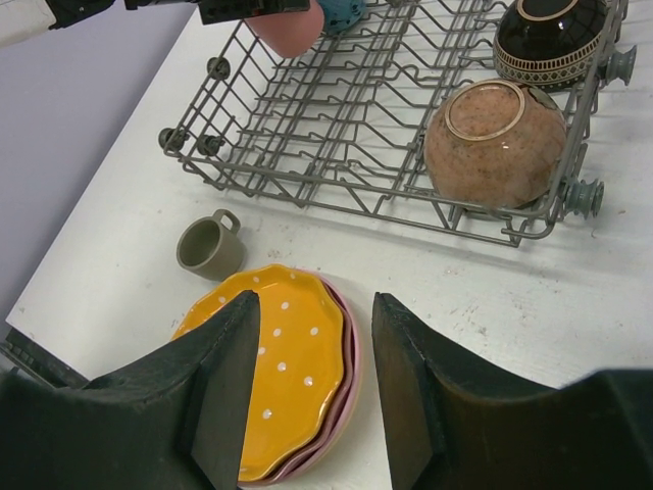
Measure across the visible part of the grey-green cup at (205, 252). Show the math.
Actual size ≈ 7.3 cm
Opposite edges: (180, 265), (237, 236)
Apparent size = sqrt((237 - 180)^2 + (265 - 236)^2) = 64 px
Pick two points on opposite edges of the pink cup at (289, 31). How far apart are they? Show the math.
Actual size ≈ 7.9 cm
Opposite edges: (263, 39), (323, 23)
Apparent size = sqrt((323 - 263)^2 + (39 - 23)^2) = 62 px
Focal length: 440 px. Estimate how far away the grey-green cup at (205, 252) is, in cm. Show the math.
Depth = focal length * actual size / apparent size = 440 * 7.3 / 64 = 50.2 cm
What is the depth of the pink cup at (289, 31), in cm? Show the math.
Depth = focal length * actual size / apparent size = 440 * 7.9 / 62 = 56.1 cm
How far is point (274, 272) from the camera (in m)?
0.438
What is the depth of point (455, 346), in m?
0.095
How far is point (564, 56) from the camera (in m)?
0.410
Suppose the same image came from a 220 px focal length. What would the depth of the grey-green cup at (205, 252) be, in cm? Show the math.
Depth = focal length * actual size / apparent size = 220 * 7.3 / 64 = 25.1 cm
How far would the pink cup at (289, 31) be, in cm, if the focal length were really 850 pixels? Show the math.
Depth = focal length * actual size / apparent size = 850 * 7.9 / 62 = 108.3 cm
